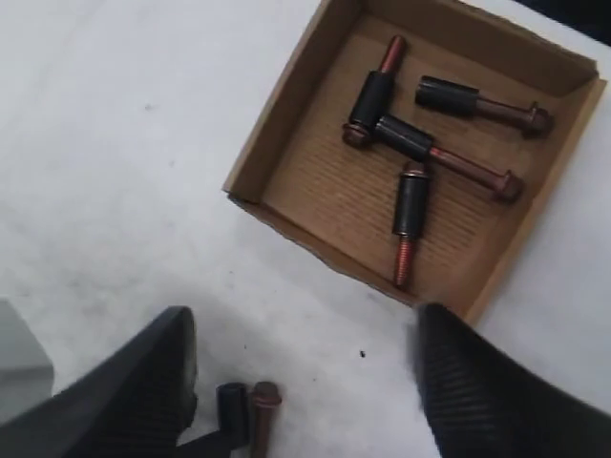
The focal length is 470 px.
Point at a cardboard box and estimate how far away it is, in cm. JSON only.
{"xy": [278, 106], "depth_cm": 27.8}
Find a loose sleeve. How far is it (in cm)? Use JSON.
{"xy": [231, 411], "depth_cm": 28.2}
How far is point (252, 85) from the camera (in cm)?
32.1
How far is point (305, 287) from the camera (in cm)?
29.9
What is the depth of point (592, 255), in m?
0.276
